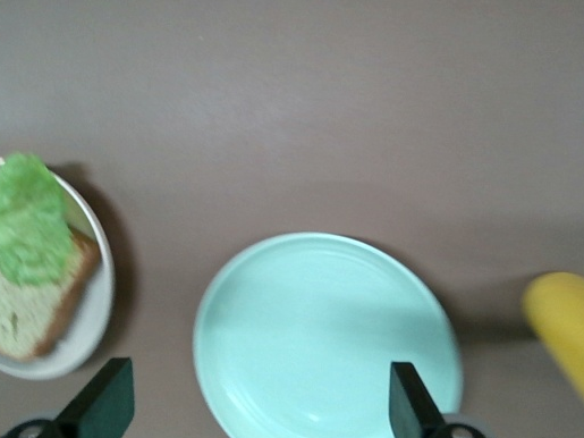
estimated depth of point <87, 345>: 15.1 inches.
point <479, 106> depth value: 11.7 inches.
3D distance between point <201, 292> and point <479, 106>: 10.2 inches.
which nearer point <439, 67> or point <201, 292>: Point <439, 67>.
